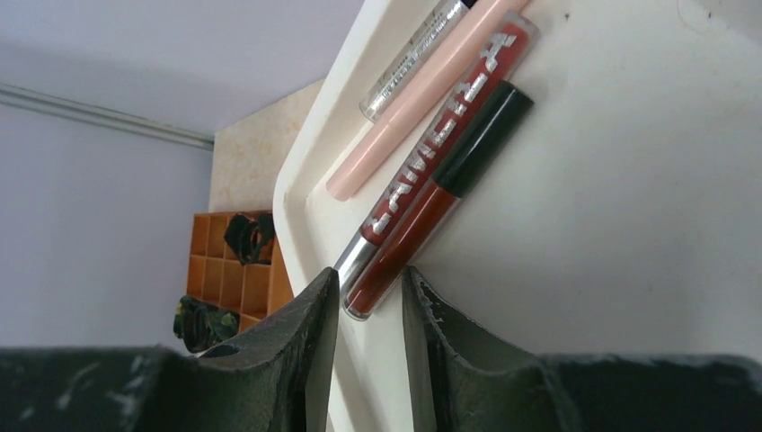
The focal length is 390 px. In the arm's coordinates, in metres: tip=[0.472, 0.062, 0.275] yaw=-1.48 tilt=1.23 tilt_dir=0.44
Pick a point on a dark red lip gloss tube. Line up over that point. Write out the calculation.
Dark red lip gloss tube: at (503, 112)
Spot straight below the gripper: (371, 272)
Error right in the image ≈ 0.057 m
Error up in the image ≈ 0.047 m
Image right, in the arm's axes = (cos(yaw), sin(yaw)) = (cos(-1.48), sin(-1.48)) = (0.091, -0.996)
Image up, in the arm's axes = (-sin(yaw), cos(yaw)) = (0.996, 0.091)
Move = error right × image right + error up × image up = 0.057 × (0.091, -0.996) + 0.047 × (0.996, 0.091) = (0.052, -0.052) m
Goal = tip + move = (0.472, 0.062) + (0.052, -0.052) = (0.524, 0.010) m
Distance to move = √(0.052² + (-0.052)²) = 0.074 m
Lined up already (within 0.02 m)? 0.074 ≥ 0.02, so no
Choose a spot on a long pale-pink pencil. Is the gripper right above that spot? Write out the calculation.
Long pale-pink pencil: at (453, 56)
Spot straight below the gripper: (371, 272)
Error right in the image ≈ 0.041 m
Error up in the image ≈ 0.074 m
Image right, in the arm's axes = (cos(yaw), sin(yaw)) = (cos(-1.48), sin(-1.48)) = (0.091, -0.996)
Image up, in the arm's axes = (-sin(yaw), cos(yaw)) = (0.996, 0.091)
Move = error right × image right + error up × image up = 0.041 × (0.091, -0.996) + 0.074 × (0.996, 0.091) = (0.077, -0.034) m
Goal = tip + move = (0.472, 0.062) + (0.077, -0.034) = (0.549, 0.028) m
Distance to move = √(0.077² + (-0.034)²) = 0.084 m
Lined up (within 0.02 m)? 0.084 ≥ 0.02, so no
